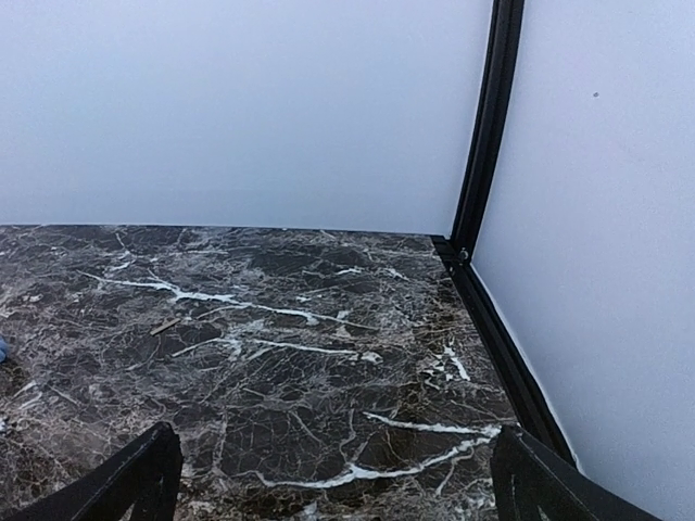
I'm checking: point 167,493 further than 0.042 metres from the camera? Format: JSON Answer: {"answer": true}
please estimate depth for point 609,169
(in m) Format: JSON Answer: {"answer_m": 0.241}
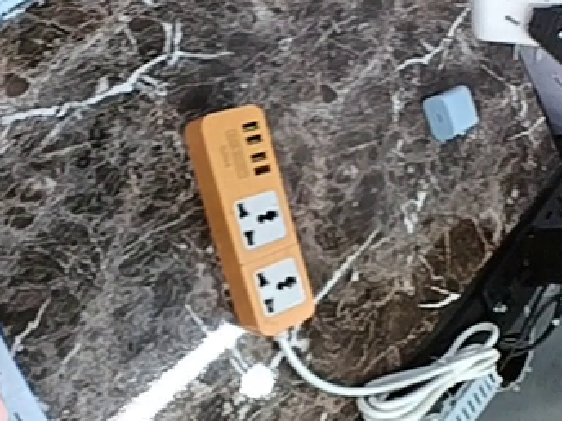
I'm checking: point 392,54 further than 0.2 metres from the camera? Format: JSON Answer: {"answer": true}
please estimate depth for point 93,374
(in m) Format: JSON Answer: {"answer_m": 0.348}
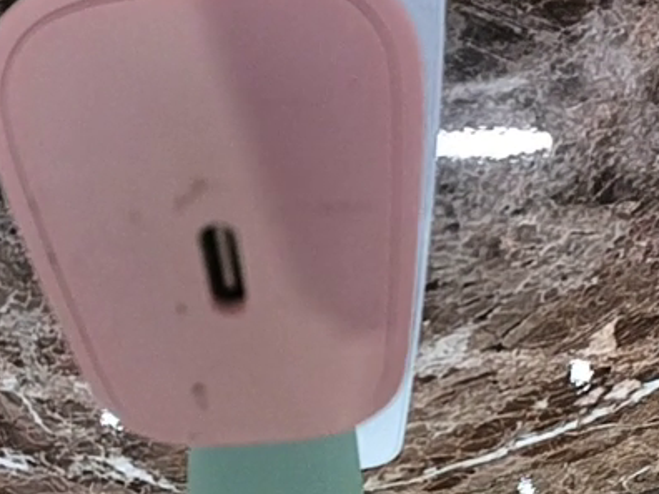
I'm checking: point 491,348 further than 0.09 metres from the camera? Format: JSON Answer: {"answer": true}
please estimate depth for point 513,222
(in m) Format: JSON Answer: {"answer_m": 0.129}
